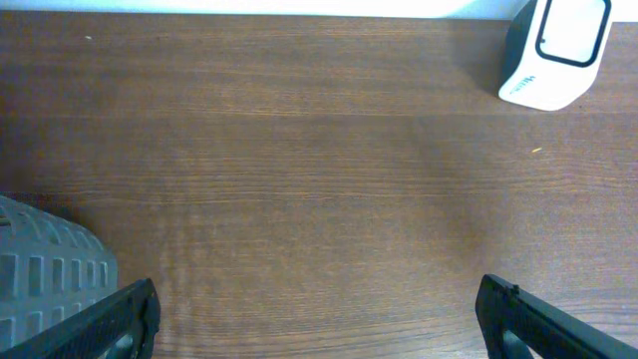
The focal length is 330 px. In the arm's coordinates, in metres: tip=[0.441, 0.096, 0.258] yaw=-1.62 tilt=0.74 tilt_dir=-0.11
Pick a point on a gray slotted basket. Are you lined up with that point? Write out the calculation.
Gray slotted basket: at (40, 274)
Spot straight below the gripper: (304, 278)
Offset right in the image ~ -0.175 m
Offset up in the image ~ 0.002 m
Image right, in the arm's axes = (cos(yaw), sin(yaw)) = (cos(-1.62), sin(-1.62)) = (-0.049, -0.999)
Image up, in the arm's axes = (-sin(yaw), cos(yaw)) = (0.999, -0.049)
Move = offset right * image right + offset up * image up = -0.175 * (-0.049, -0.999) + 0.002 * (0.999, -0.049) = (0.011, 0.175) m
New position = tip + move = (0.441, 0.096) + (0.011, 0.175) = (0.452, 0.271) m
Length of the move = sqrt(0.011**2 + 0.175**2) = 0.175 m
Lined up (within 0.02 m)? 0.175 >= 0.02, so no
